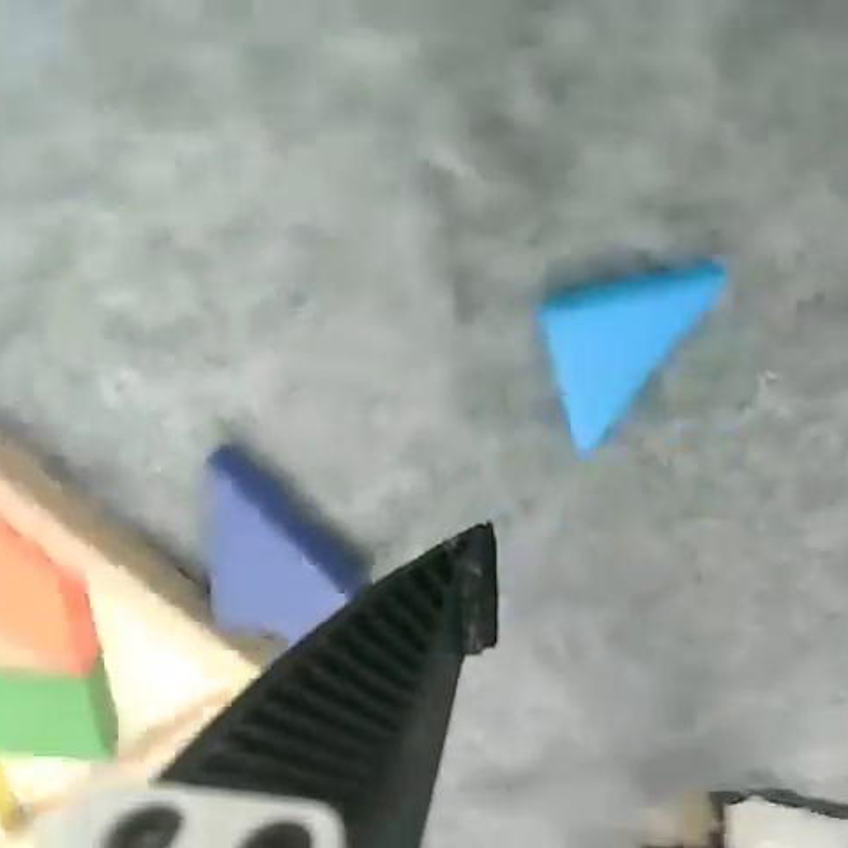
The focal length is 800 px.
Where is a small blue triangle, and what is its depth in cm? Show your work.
Pixel: (615, 331)
Opposite edges: (568, 291), (659, 364)
Size in pixels = sqrt((659 - 568)^2 + (364 - 291)^2) = 117 px
Real size ≈ 2.2 cm
Depth = focal length * real size / size in pixels = 800 * 2.2 / 117 = 15.0 cm
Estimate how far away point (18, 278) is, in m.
0.156
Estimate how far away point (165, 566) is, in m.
0.190
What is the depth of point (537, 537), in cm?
18.7
